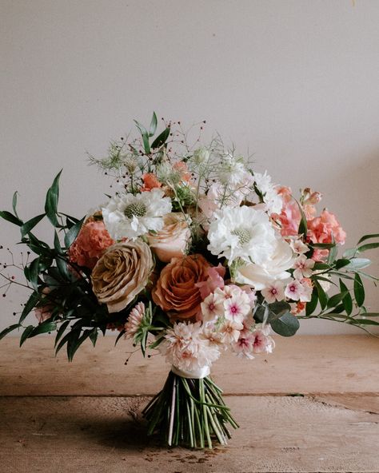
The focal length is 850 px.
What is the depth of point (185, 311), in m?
0.852
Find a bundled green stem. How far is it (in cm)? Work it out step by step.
Pixel: (189, 413)
Opposite edges: (148, 404), (237, 424)
Span in pixels = √((237 - 148)² + (424 - 404)²) = 91 px
Actual span ≈ 10.2 cm
Depth = focal length · actual span / span in pixels = 850 · 10.2 / 91 = 95.3 cm
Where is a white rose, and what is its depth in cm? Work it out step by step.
Pixel: (267, 268)
Opposite edges: (240, 283), (293, 252)
Span in pixels = √((293 - 240)² + (283 - 252)²) = 61 px
Actual span ≈ 6.0 cm
Depth = focal length · actual span / span in pixels = 850 · 6.0 / 61 = 83.6 cm
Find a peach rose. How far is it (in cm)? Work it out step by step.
Pixel: (121, 273)
Opposite edges: (103, 303), (142, 241)
Span in pixels = √((142 - 103)² + (303 - 241)²) = 73 px
Actual span ≈ 7.2 cm
Depth = focal length · actual span / span in pixels = 850 · 7.2 / 73 = 83.8 cm
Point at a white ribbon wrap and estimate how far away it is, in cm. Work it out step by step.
Pixel: (192, 372)
Opposite edges: (171, 370), (209, 373)
Span in pixels = √((209 - 171)² + (373 - 370)²) = 38 px
Actual span ≈ 4.2 cm
Depth = focal length · actual span / span in pixels = 850 · 4.2 / 38 = 93.9 cm
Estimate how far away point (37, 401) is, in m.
1.046
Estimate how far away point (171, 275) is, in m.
0.846
